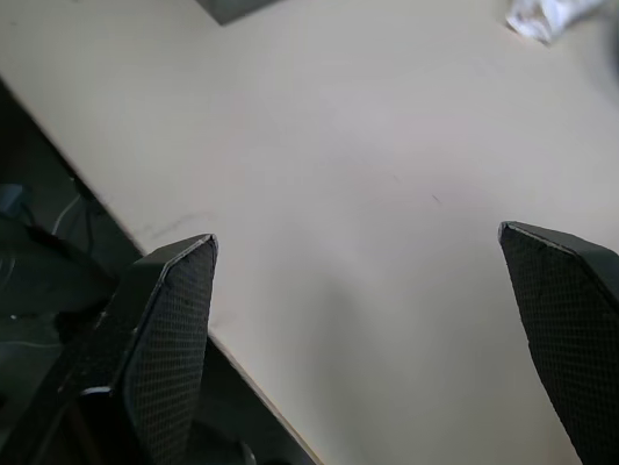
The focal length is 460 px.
Compute the depth difference, the spot at 400,243 minus the spot at 605,285. Tell me briefly.
=> About 0.115 m further away.
Of the spot at 337,437 and the spot at 365,256, which has the smaller depth? Answer in a sentence.
=> The spot at 337,437 is nearer.
Could you estimate how far the spot at 609,364 is from the camera? Tell me briefly.
=> Roughly 0.065 m.
If I drew a straight line from the spot at 609,364 to the spot at 365,256, how long would it be? Tell me briefly.
=> 0.118 m
Tell me if the spot at 194,195 is nearer to the camera than 0.14 m.
=> nope
What's the z-distance of the spot at 390,170 from the camera? Tell me briefly.
=> Looks like 0.202 m.
Can you measure the spot at 400,243 to the spot at 337,437? Tell me briefly.
=> Looks like 0.075 m.
Estimate the distance that separates the spot at 390,170 and the spot at 605,285. Answer in a sentence.
=> My estimate is 0.140 m.
